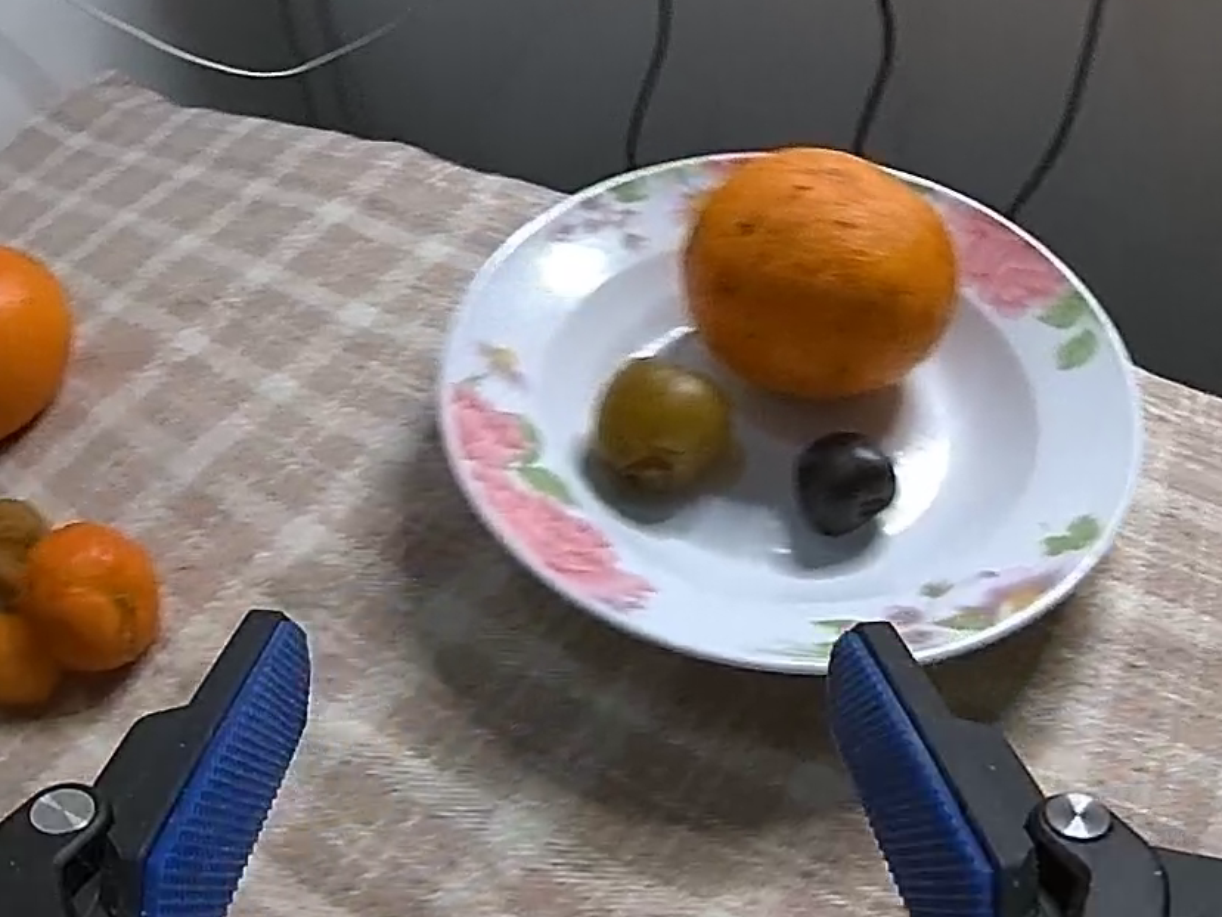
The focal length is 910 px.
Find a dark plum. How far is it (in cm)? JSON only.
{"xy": [846, 482], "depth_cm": 20.0}
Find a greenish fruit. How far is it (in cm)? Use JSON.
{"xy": [663, 421], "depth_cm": 20.9}
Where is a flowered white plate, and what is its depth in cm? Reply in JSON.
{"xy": [1070, 426], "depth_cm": 20.2}
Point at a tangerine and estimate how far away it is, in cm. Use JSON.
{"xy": [90, 594], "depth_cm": 19.0}
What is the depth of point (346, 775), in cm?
18.5
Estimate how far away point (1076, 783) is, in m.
0.161
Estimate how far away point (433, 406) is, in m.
0.260
